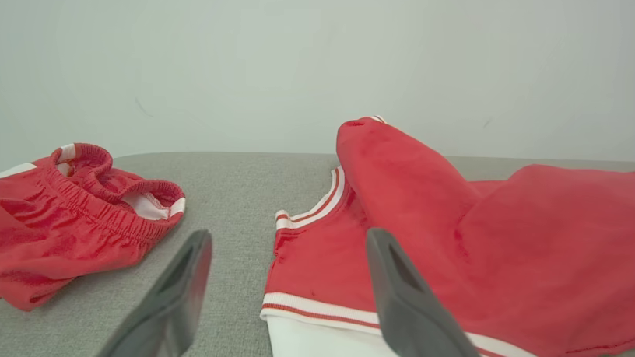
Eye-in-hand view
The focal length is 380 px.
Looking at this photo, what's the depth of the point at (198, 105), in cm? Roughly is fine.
approximately 65 centimeters

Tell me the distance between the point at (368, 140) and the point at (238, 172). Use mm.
approximately 157 millimeters

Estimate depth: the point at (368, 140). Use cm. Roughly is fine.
approximately 37 centimeters

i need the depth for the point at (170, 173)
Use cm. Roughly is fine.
approximately 45 centimeters

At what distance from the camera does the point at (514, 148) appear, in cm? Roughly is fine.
approximately 68 centimeters

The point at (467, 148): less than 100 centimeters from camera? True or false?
true

